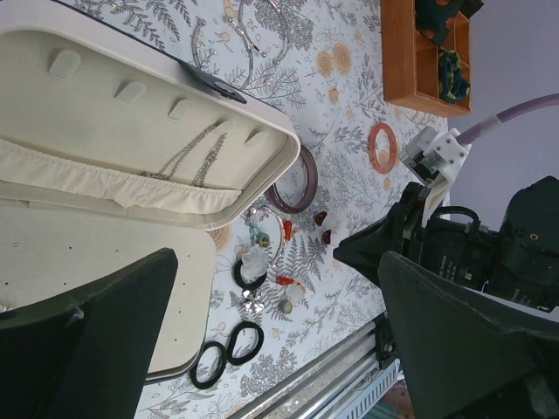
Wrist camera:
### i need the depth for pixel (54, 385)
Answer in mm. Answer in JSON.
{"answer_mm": 72}

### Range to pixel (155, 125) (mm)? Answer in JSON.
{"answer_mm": 177}

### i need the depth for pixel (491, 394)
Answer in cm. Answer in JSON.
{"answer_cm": 7.1}

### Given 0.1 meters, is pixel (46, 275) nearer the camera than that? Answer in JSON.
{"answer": false}

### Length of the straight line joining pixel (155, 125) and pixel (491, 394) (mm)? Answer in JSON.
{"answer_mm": 175}

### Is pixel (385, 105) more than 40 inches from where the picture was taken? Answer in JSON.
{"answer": false}

